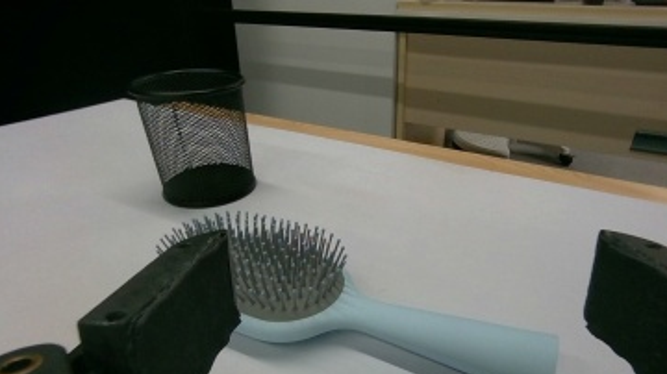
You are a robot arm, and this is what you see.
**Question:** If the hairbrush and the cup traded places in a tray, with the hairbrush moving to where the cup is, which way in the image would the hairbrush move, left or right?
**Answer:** Left

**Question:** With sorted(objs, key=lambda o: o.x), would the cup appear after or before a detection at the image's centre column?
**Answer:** Before

